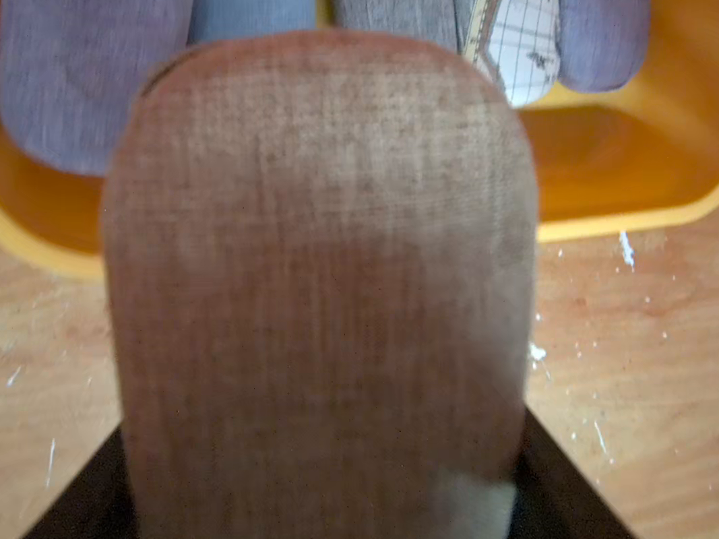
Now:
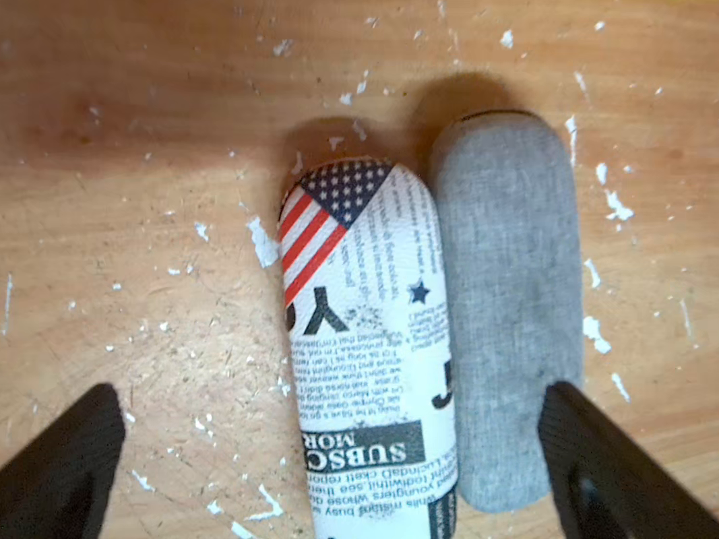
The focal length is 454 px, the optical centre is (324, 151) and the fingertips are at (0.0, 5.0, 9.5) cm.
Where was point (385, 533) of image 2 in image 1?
out of view
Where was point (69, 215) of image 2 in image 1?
[97, 391]
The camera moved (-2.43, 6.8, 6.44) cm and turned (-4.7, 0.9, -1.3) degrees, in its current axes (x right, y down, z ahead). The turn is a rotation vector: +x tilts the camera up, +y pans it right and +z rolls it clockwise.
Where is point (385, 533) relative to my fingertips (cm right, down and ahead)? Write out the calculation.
Same point in image 1: out of view, so can't triangulate
Depth ~ 16.6 cm
Right of the camera ~ 2.2 cm
Down from the camera ~ 13.1 cm
From the fingertips = (right, down, depth) - fingertips = (2.2, 13.1, 16.6) - (0.0, 5.0, 9.5) = (2.2, 8.1, 7.1) cm
Is that point where the fingertips would close? no
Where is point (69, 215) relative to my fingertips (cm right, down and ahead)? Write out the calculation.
Same point in image 1: (97, 391)
Lens distortion: small, but non-square pixels can throw off triangulation
Depth ~ 16.6 cm
Right of the camera ~ -9.4 cm
Down from the camera ~ 2.2 cm
From the fingertips = (right, down, depth) - fingertips = (-9.4, 2.2, 16.6) - (0.0, 5.0, 9.5) = (-9.4, -2.8, 7.1) cm
Is that point where the fingertips would close? no
